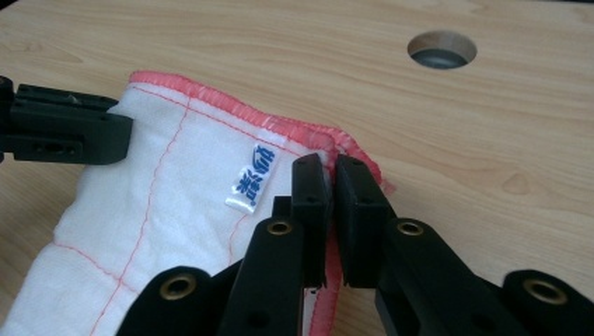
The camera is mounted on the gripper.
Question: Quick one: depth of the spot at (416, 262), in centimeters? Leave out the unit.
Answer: 6.0

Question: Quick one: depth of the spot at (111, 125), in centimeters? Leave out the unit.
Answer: 12.6

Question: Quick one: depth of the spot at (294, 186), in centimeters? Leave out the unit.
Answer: 8.1

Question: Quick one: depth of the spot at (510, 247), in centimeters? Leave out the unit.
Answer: 14.4

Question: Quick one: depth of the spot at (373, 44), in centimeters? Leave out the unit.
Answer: 24.8

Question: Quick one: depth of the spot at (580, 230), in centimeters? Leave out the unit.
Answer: 14.4

